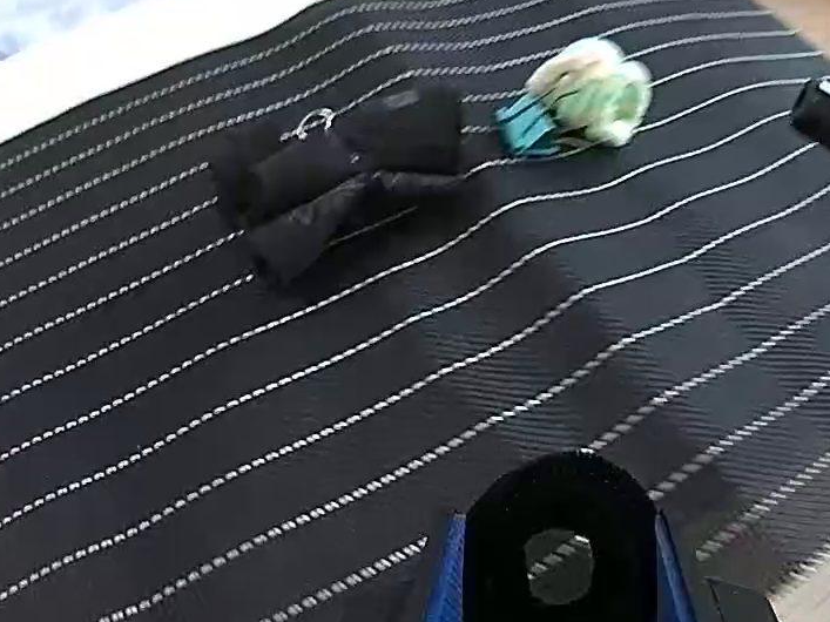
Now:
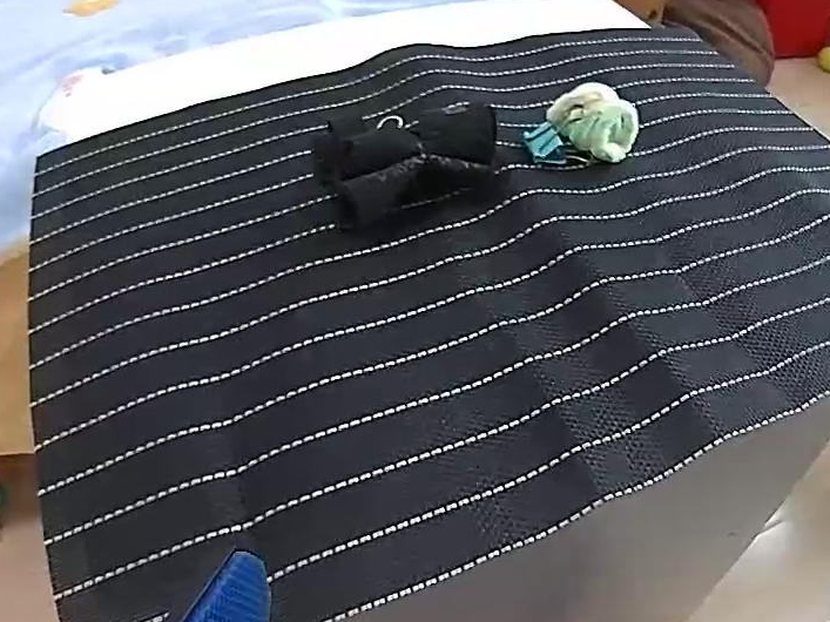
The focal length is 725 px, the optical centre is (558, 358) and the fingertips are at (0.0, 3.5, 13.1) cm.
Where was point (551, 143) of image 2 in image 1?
[536, 127]
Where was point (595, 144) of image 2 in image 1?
[595, 124]
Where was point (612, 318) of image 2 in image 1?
[641, 398]
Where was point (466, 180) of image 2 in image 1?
[424, 199]
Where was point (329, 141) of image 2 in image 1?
[233, 171]
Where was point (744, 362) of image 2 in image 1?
[815, 440]
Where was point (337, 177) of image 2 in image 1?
[247, 221]
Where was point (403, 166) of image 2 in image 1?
[336, 195]
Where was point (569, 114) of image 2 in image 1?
[558, 85]
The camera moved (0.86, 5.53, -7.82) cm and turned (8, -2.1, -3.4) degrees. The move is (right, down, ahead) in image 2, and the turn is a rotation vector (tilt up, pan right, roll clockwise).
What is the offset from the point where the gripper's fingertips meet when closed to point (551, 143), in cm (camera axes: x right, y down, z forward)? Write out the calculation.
Match in image 1: (536, 127)
Lens distortion: small
With the camera's turn undone = (536, 127) rotated by (-8, 2.1, 3.4) degrees = (573, 234)
Shift in y = 234 - 143 = 91 px
Pixels from centre = 234 - 358 = -124 px
Depth = (focal length * move down - pixels from centre * move ahead) / shift = (725 * 5.53 - (-124) * (-7.82)) / 91 = (4009.25 - 969.68) / 91 = 3039.57 / 91 = 33.4 cm
Right of the camera ~ -0.4 cm
Down from the camera ~ -10.2 cm
Offset = (right, down, depth) - fingertips = (-0.4, -10.2, 33.4) - (0.0, 3.5, 13.1) = (-0.4, -13.7, 20.3) cm
Would the fingertips close on that exact spot? no
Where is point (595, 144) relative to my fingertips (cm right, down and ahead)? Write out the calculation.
Match in image 1: (595, 124)
Lens distortion: small
With the camera's turn undone = (595, 124) rotated by (-8, 2.1, 3.4) degrees = (630, 234)
Shift in y = 234 - 144 = 90 px
Pixels from centre = 234 - 358 = -124 px
Depth = (focal length * move down - pixels from centre * move ahead) / shift = (725 * 5.53 - (-124) * (-7.82)) / 90 = (4009.25 - 969.68) / 90 = 3039.57 / 90 = 33.8 cm
Right of the camera ~ 1.8 cm
Down from the camera ~ -10.3 cm
Offset = (right, down, depth) - fingertips = (1.8, -10.3, 33.8) - (0.0, 3.5, 13.1) = (1.8, -13.8, 20.7) cm
Would the fingertips close on that exact spot? no
